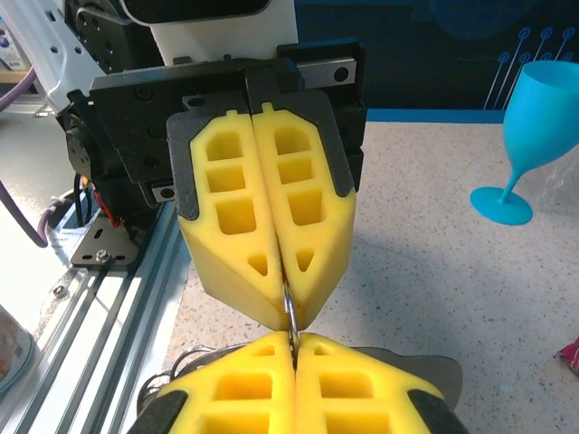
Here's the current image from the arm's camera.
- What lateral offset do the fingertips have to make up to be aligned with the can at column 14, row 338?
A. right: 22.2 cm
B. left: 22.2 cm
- B. left: 22.2 cm
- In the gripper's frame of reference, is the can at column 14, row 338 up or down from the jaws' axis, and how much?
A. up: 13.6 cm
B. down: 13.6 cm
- B. down: 13.6 cm
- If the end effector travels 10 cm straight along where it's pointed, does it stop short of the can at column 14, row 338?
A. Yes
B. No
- A. Yes
